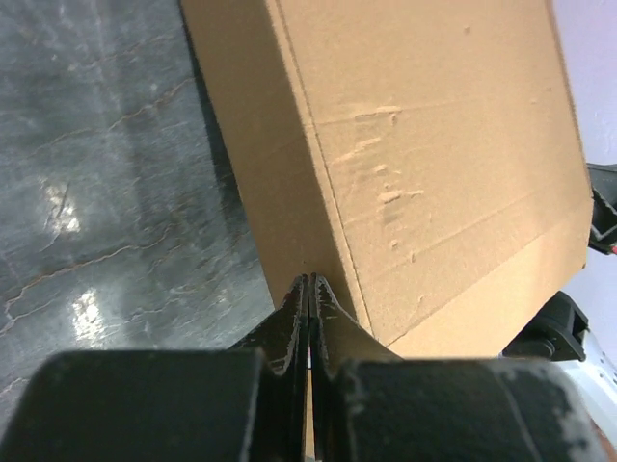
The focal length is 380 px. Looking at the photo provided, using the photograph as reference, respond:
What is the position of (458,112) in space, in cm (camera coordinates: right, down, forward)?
(7.2, -6.0, 18.8)

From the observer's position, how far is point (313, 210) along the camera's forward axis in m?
0.140

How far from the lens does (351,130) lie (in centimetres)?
14.3

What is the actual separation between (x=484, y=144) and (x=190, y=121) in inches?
6.01

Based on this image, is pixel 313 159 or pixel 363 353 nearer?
pixel 363 353

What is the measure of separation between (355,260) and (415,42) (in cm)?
10.7

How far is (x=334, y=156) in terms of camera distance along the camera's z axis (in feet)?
0.450

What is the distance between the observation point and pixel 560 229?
10.27 inches

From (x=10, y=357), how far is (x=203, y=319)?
8.4cm

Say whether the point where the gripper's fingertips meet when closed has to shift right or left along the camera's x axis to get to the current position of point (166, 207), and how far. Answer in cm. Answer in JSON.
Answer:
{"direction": "left", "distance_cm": 6.8}

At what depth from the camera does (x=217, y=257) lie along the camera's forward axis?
20.5 cm

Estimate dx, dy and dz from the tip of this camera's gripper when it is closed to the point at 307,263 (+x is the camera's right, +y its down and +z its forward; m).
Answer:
(-0.001, -0.006, 0.003)

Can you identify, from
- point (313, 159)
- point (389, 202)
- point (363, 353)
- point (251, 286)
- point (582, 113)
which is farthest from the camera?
point (582, 113)

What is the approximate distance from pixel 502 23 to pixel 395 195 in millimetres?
153

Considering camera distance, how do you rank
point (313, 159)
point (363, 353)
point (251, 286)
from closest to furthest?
point (363, 353), point (313, 159), point (251, 286)

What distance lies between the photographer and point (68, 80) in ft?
0.464

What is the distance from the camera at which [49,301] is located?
0.144 meters

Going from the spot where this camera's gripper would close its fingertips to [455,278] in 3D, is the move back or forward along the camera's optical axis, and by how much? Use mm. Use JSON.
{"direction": "forward", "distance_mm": 26}

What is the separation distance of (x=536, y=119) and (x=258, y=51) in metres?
0.197

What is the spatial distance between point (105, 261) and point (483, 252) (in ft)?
0.584

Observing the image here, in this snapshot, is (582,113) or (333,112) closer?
(333,112)

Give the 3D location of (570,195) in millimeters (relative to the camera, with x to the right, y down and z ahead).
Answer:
(189, -27, 275)

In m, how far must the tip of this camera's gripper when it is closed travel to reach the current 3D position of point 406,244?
0.043

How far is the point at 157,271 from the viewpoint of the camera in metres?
0.178

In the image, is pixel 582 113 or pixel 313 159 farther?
pixel 582 113

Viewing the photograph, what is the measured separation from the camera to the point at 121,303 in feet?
0.546

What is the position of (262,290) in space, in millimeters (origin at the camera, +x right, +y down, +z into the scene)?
(-32, 36, 235)
